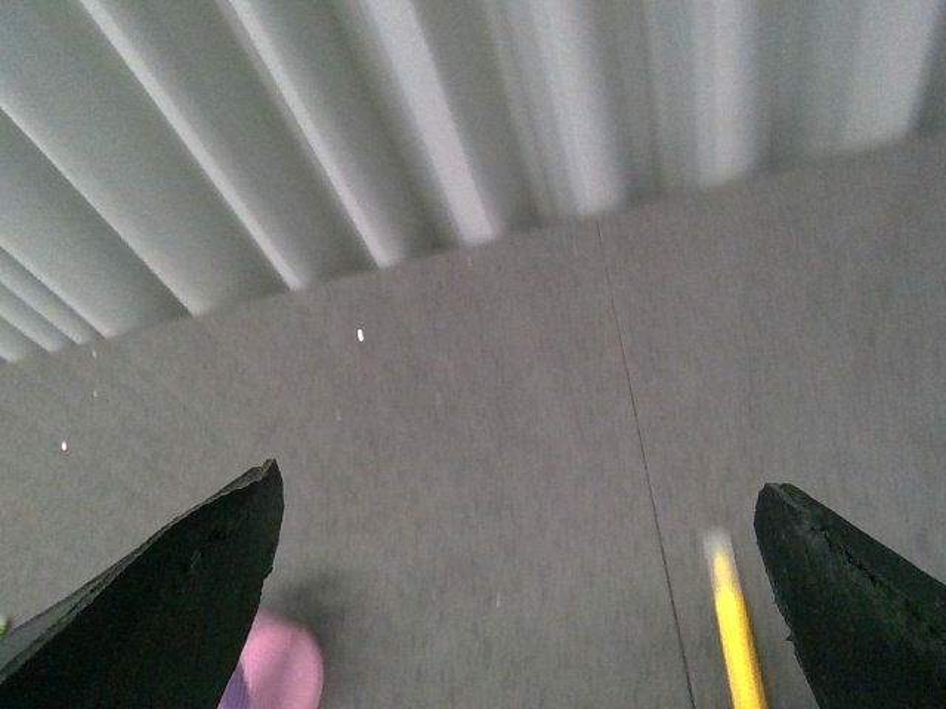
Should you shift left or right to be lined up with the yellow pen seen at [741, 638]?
The yellow pen seen at [741, 638]? right.
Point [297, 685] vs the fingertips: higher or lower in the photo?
In the photo, point [297, 685] appears lower than the fingertips.
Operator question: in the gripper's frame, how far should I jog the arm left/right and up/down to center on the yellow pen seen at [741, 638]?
Move 13.0 cm to the right and 20.6 cm down.
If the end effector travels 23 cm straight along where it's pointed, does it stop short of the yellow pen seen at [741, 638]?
No
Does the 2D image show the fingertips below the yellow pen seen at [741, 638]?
No.
